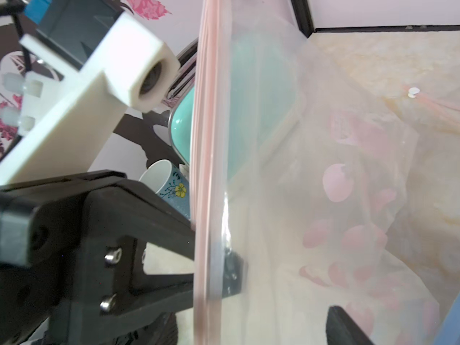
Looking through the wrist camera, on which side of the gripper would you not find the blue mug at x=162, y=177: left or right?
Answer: right
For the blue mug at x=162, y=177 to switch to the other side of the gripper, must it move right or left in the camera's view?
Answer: right
